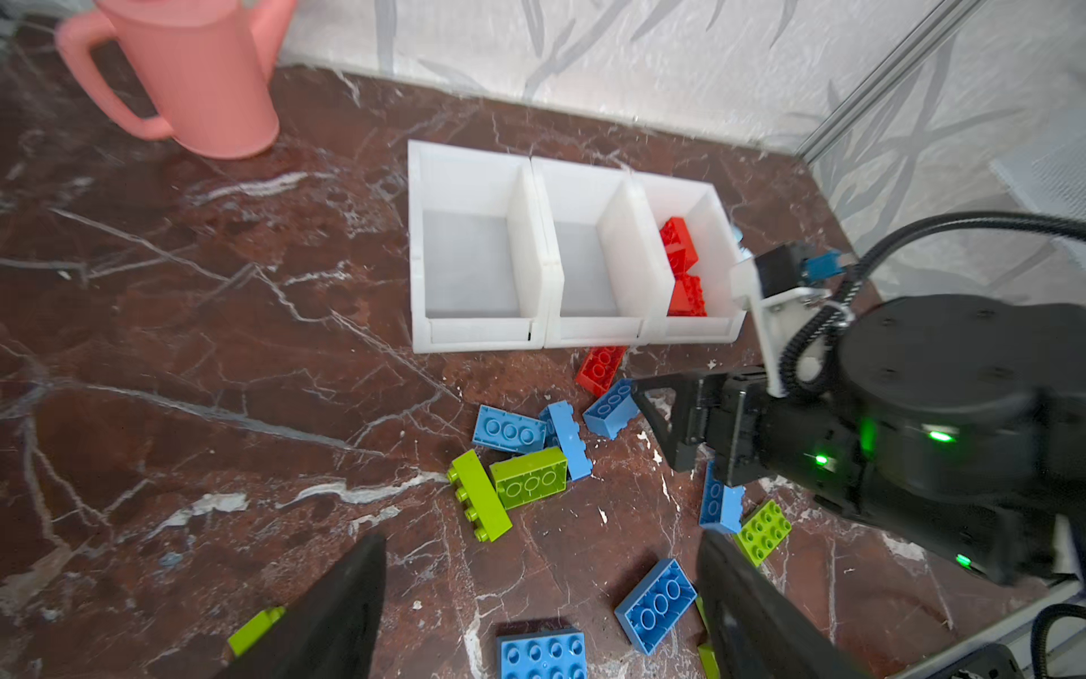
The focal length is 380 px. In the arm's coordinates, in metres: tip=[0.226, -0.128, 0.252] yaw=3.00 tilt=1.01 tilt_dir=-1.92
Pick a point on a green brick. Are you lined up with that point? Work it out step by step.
Green brick: at (484, 512)
Spot straight below the gripper: (440, 563)
Offset right in the image ≈ 0.026 m
Offset up in the image ≈ 0.032 m
Image right, in the arm's axes = (cos(yaw), sin(yaw)) = (cos(3.00), sin(3.00)) = (-0.990, 0.141)
Image up, in the arm's axes = (-sin(yaw), cos(yaw)) = (-0.141, -0.990)
Move = offset right * image right + offset up * image up = 0.026 * (-0.990, 0.141) + 0.032 * (-0.141, -0.990) = (-0.030, -0.028) m
Target = tip + move = (0.226, -0.128) + (-0.030, -0.028) = (0.196, -0.156) m
Distance to move = sqrt((-0.030)^2 + (-0.028)^2) = 0.041 m
Lined up (within 0.02 m)? 0.041 >= 0.02, so no
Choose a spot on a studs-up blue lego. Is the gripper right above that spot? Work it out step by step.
Studs-up blue lego: at (544, 654)
Spot straight below the gripper: (440, 563)
Offset right in the image ≈ 0.078 m
Offset up in the image ≈ -0.054 m
Image right, in the arm's axes = (cos(yaw), sin(yaw)) = (cos(3.00), sin(3.00)) = (-0.990, 0.141)
Image up, in the arm's axes = (-sin(yaw), cos(yaw)) = (-0.141, -0.990)
Move = offset right * image right + offset up * image up = 0.078 * (-0.990, 0.141) + (-0.054) * (-0.141, -0.990) = (-0.070, 0.064) m
Target = tip + move = (0.226, -0.128) + (-0.070, 0.064) = (0.156, -0.064) m
Distance to move = sqrt((-0.070)^2 + 0.064^2) = 0.095 m
Lined up (within 0.02 m)? 0.095 >= 0.02, so no
